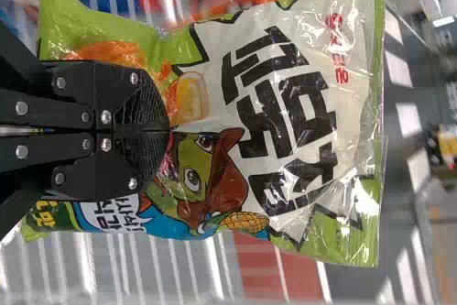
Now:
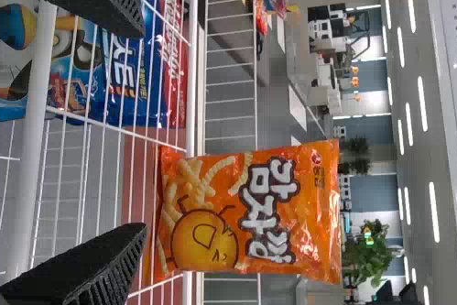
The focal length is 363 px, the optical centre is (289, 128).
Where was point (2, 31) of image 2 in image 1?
out of view
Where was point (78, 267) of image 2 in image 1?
on the gripper
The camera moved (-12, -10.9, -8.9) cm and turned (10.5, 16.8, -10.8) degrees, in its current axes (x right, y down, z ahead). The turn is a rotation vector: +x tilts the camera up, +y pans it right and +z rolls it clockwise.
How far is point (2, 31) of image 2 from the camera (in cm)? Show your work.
Same point in image 1: out of view, so can't triangulate
Depth ≈ 41.8 cm
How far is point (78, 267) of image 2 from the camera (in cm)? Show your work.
Same point in image 1: it moves with the camera, so can't triangulate
Depth ≈ 10.8 cm
